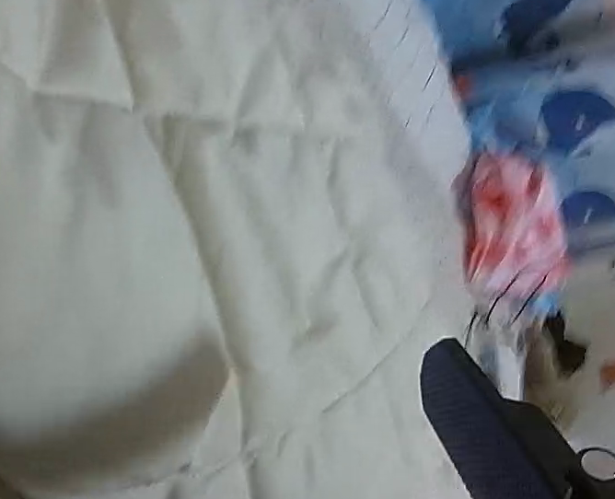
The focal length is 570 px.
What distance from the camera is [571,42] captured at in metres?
1.181

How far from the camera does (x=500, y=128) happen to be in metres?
1.178

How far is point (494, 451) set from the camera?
9.3 centimetres

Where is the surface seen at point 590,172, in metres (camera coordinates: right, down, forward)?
(0.747, -0.176, 1.338)

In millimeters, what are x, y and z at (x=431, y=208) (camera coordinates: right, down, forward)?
(190, -59, 848)

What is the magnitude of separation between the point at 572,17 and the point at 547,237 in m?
0.496

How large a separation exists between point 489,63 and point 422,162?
50.4cm

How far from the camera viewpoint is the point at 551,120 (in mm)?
1158

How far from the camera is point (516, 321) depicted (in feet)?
3.955

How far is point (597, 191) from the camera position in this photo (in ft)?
4.575

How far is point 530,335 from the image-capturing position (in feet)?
3.928

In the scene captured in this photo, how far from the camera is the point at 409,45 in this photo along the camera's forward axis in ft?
2.887

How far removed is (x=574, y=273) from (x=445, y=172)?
0.981 metres

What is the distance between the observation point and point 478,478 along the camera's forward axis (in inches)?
3.87

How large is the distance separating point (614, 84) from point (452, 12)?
405 millimetres

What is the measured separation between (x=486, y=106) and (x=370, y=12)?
46.0 centimetres

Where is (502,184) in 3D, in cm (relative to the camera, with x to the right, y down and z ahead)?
(37.4, -11.4, 102.9)
